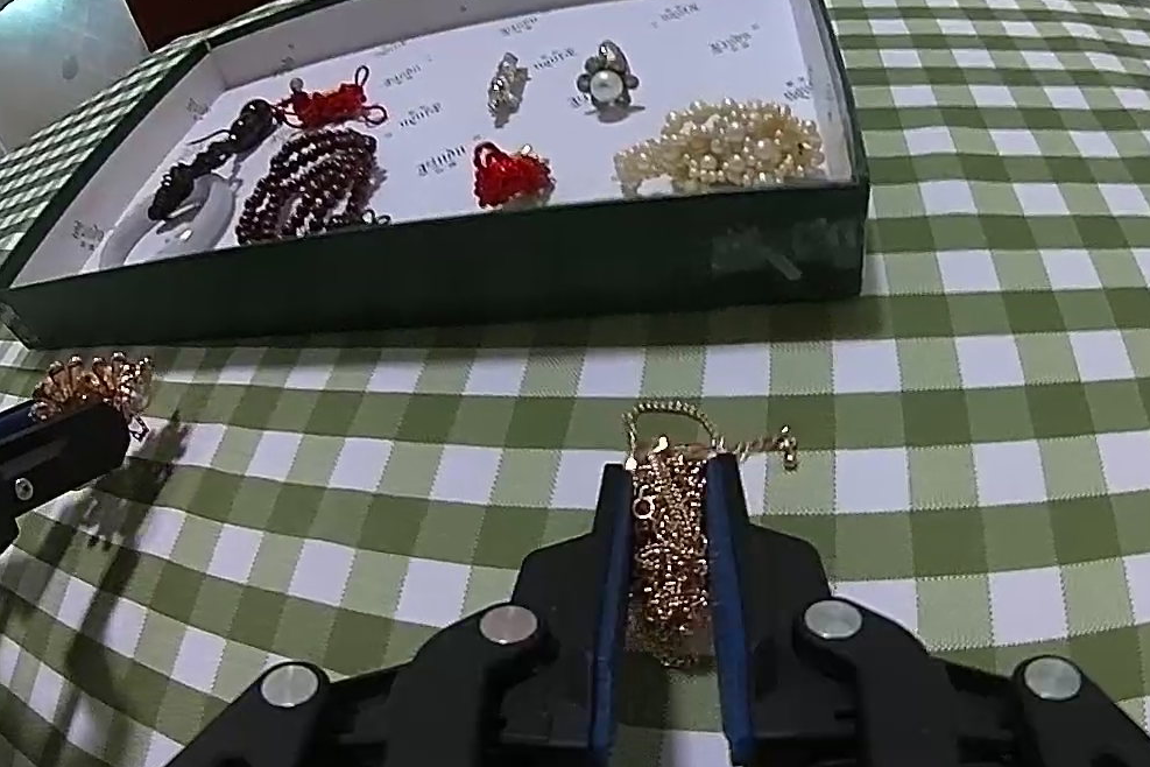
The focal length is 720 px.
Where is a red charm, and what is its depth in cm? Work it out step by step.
Position in the image: (503, 175)
Endpoints: (475, 175), (551, 172)
Apparent span = sqrt((551 - 475)^2 + (175 - 172)^2) = 76 px
True span ≈ 2.3 cm
Depth = focal length * true span / apparent span = 720 * 2.3 / 76 = 21.8 cm
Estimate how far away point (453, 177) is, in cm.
23.0
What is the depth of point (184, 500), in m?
0.155
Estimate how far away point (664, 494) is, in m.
0.122
